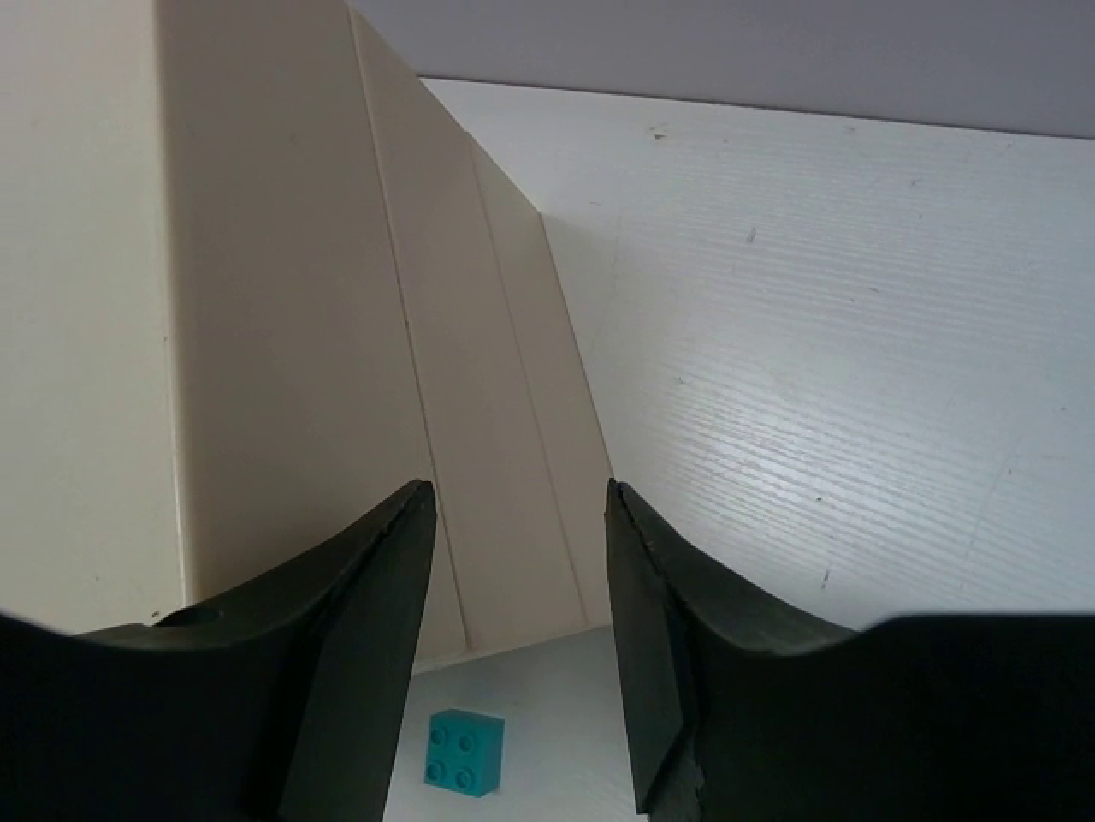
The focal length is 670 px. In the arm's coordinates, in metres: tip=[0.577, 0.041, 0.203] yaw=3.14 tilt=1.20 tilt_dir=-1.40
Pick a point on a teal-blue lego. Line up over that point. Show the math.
Teal-blue lego: at (466, 740)
Going straight down, the gripper lands at: (695, 554)
Offset right in the image: about -0.111 m
Offset up in the image: about -0.085 m
Image right, in the arm's axes = (cos(yaw), sin(yaw)) = (cos(3.14), sin(3.14)) = (-1.000, 0.002)
Image up, in the arm's axes = (-sin(yaw), cos(yaw)) = (-0.002, -1.000)
Move = offset right * image right + offset up * image up = -0.111 * (-1.000, 0.002) + (-0.085) * (-0.002, -1.000) = (0.111, 0.085) m
New position = tip + move = (0.577, 0.041) + (0.111, 0.085) = (0.688, 0.126) m
Distance to move = sqrt(0.111^2 + 0.085^2) = 0.140 m
Lined up before the move (within 0.02 m)? 0.140 >= 0.02, so no
